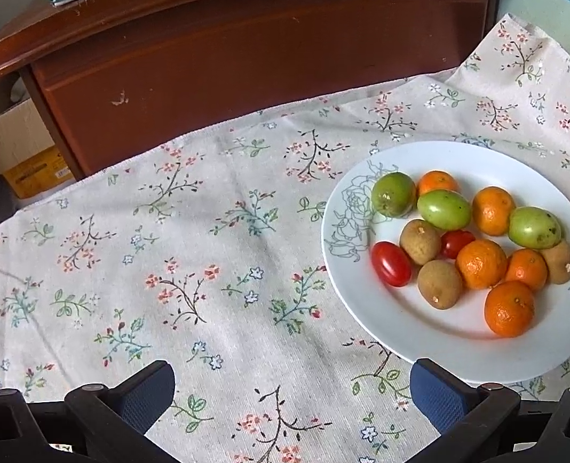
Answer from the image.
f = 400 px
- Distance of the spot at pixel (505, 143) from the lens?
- The estimated depth of the spot at pixel (505, 143) from the camera is 31.6 cm.
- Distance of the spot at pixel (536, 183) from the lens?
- The estimated depth of the spot at pixel (536, 183) from the camera is 27.7 cm.
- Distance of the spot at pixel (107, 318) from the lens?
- The estimated depth of the spot at pixel (107, 318) from the camera is 25.2 cm.
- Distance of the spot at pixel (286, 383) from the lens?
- The estimated depth of the spot at pixel (286, 383) from the camera is 21.2 cm.
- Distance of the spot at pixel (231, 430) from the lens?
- The estimated depth of the spot at pixel (231, 430) from the camera is 19.8 cm.
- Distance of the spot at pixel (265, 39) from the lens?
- The estimated depth of the spot at pixel (265, 39) from the camera is 30.9 cm.
